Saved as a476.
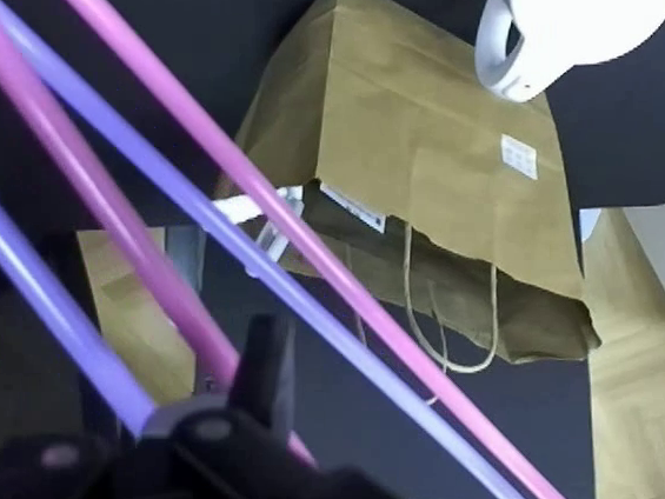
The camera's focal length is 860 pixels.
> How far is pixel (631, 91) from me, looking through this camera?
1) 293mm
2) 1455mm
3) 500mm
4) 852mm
4
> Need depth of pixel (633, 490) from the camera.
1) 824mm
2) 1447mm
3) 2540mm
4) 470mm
3
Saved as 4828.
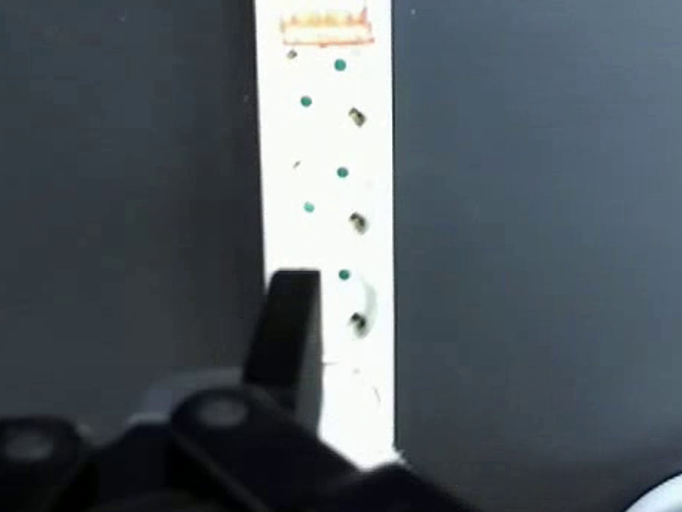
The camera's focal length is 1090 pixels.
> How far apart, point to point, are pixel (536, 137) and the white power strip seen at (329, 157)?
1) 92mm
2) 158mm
1
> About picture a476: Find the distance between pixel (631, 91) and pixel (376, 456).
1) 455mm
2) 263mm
1
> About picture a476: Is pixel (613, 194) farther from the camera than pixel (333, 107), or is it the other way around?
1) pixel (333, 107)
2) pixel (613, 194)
2
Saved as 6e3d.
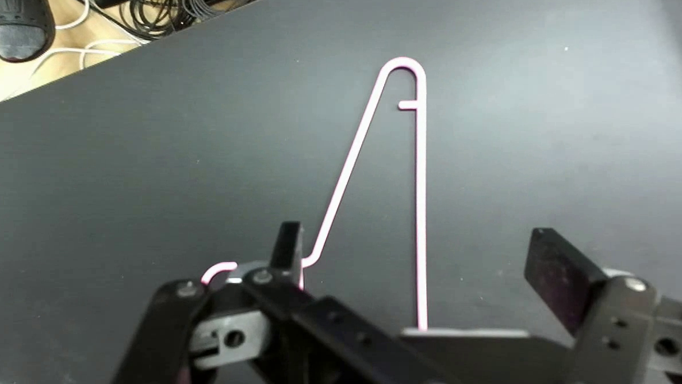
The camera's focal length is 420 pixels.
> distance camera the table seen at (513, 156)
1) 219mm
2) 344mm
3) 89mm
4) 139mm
2
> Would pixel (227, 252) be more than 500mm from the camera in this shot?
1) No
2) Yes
1
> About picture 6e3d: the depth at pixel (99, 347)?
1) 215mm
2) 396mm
2
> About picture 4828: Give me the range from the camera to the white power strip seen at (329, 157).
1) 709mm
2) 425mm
2
